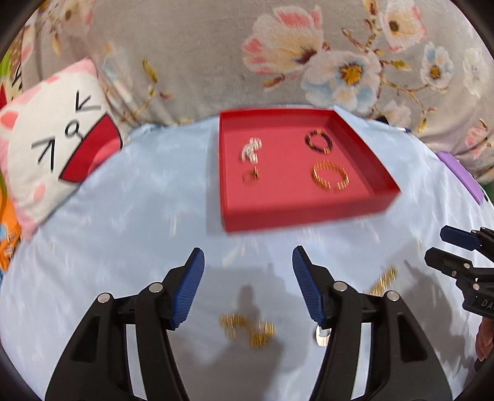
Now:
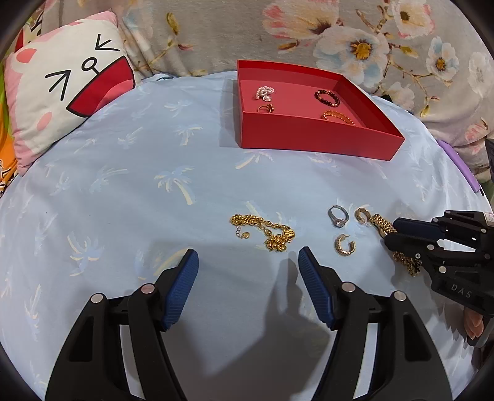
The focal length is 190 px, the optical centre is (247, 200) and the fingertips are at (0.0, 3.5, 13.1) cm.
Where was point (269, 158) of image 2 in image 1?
[254, 248]
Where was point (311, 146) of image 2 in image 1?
[300, 219]
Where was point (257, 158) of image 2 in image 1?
[242, 249]
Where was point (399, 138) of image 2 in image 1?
[395, 194]
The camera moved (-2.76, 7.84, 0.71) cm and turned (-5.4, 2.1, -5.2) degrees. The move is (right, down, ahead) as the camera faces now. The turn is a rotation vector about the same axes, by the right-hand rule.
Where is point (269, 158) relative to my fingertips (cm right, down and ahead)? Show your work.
Match in image 1: (254, 248)
Lens distortion: small
With the camera's turn undone = (254, 248) rotated by (5.4, -2.1, 5.2) degrees = (243, 229)
Shift in y = 229 - 158 = 71 px
Pixels from centre = 229 - 200 = 29 px
Depth = (focal length × move down - pixels from centre × move ahead) / shift = (190 × 7.84 - 29 × 0.71) / 71 = (1489.6 - 20.59) / 71 = 1469.01 / 71 = 20.7 cm
Right of the camera = (x - centre x) × depth / focal length = (269 - 247) × 20.7 / 190 = 2.4 cm
Down from the camera = (y - centre y) × depth / focal length = (158 - 200) × 20.7 / 190 = -4.6 cm
From the fingertips = (right, down, depth) - fingertips = (2.4, -4.6, 20.7) - (0.0, 3.5, 13.1) = (2.4, -8.1, 7.6) cm
Between the fingers? no
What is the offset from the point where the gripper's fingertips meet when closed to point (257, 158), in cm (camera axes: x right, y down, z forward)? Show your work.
Match in image 1: (242, 249)
Lens distortion: small
With the camera's turn undone = (242, 249) rotated by (5.4, -2.1, 5.2) degrees = (232, 229)
Shift in y = 229 - 158 = 71 px
Pixels from centre = 229 - 200 = 29 px
Depth = (focal length × move down - pixels from centre × move ahead) / shift = (190 × 7.84 - 29 × 0.71) / 71 = (1489.6 - 20.59) / 71 = 1469.01 / 71 = 20.7 cm
Right of the camera = (x - centre x) × depth / focal length = (257 - 247) × 20.7 / 190 = 1.1 cm
Down from the camera = (y - centre y) × depth / focal length = (158 - 200) × 20.7 / 190 = -4.6 cm
From the fingertips = (right, down, depth) - fingertips = (1.1, -4.6, 20.7) - (0.0, 3.5, 13.1) = (1.1, -8.1, 7.6) cm
Between the fingers? no
